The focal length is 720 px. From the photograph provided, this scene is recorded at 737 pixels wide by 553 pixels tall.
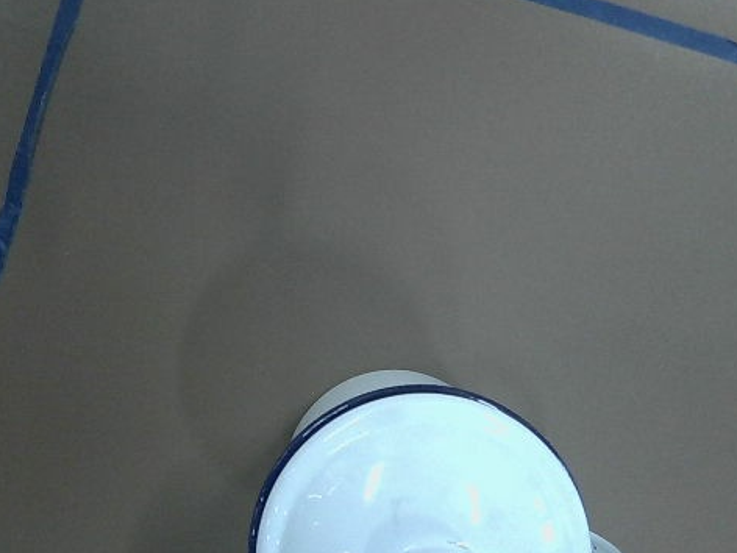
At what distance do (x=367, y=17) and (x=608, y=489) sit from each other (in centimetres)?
24.5

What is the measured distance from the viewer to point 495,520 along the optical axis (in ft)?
0.727

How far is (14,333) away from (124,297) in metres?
0.053

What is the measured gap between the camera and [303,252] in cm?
33.3

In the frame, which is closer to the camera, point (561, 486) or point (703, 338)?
point (561, 486)

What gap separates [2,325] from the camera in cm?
32.5

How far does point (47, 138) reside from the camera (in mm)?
328

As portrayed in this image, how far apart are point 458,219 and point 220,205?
0.110m

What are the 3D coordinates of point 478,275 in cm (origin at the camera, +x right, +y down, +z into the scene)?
(5.1, 0.0, 33.8)

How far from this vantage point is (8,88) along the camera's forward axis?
327 mm

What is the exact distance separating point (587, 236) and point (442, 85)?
0.318 feet

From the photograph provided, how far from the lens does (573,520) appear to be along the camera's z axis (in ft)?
0.752

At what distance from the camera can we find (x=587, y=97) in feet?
1.119

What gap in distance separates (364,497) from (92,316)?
17.2 cm

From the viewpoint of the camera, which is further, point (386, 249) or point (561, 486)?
point (386, 249)

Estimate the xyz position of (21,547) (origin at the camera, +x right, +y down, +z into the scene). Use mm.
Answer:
(-160, 125, 324)

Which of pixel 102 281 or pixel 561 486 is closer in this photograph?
pixel 561 486

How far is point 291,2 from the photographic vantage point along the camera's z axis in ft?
1.098

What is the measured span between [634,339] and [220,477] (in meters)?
0.202

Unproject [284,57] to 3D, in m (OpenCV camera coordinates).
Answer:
(-0.038, -0.101, 0.334)

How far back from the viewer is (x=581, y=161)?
0.341 metres
